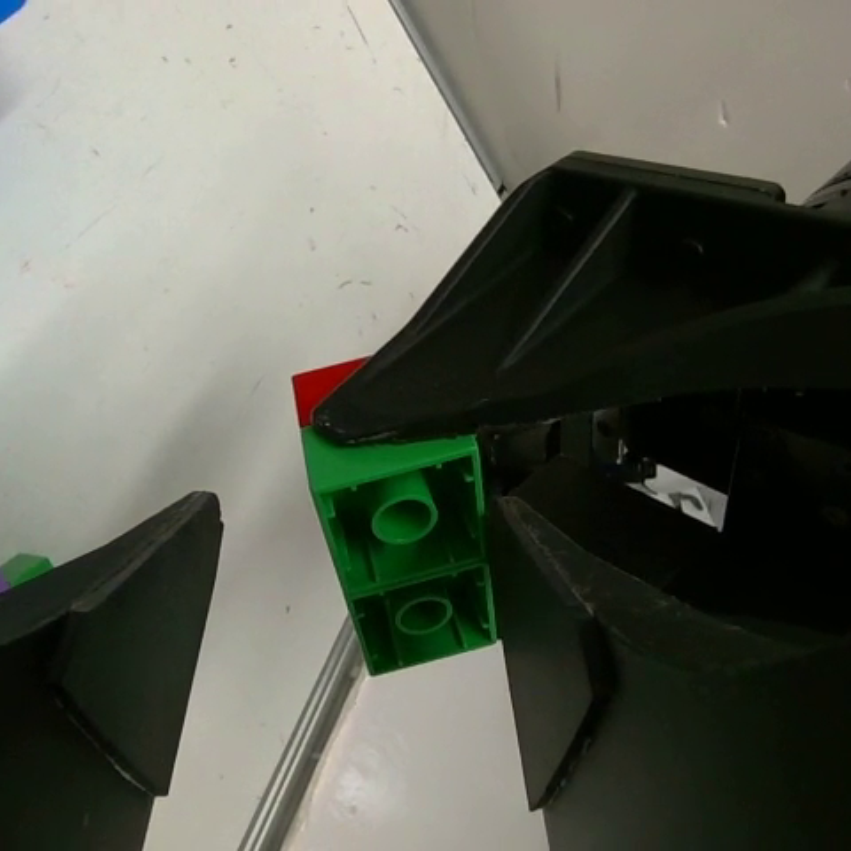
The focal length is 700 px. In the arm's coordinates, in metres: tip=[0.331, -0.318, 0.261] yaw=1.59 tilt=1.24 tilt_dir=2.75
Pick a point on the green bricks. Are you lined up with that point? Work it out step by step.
Green bricks: at (408, 554)
Spot straight below the gripper: (351, 510)
Gap right in the image ≈ 0.008 m
Gap up in the image ≈ -0.009 m
Image right, in the arm's axes = (cos(yaw), sin(yaw)) = (cos(1.59), sin(1.59)) = (-0.019, 1.000)
Image up, in the arm's axes = (-sin(yaw), cos(yaw)) = (-1.000, -0.019)
Move = gap right * image right + gap up * image up = 0.008 * (-0.019, 1.000) + (-0.009) * (-1.000, -0.019) = (0.009, 0.008) m
Target = tip + move = (0.331, -0.318) + (0.009, 0.008) = (0.340, -0.310) m
Length of the move = sqrt(0.009^2 + 0.008^2) = 0.012 m
Lined up (within 0.02 m)? 0.012 < 0.02, so yes
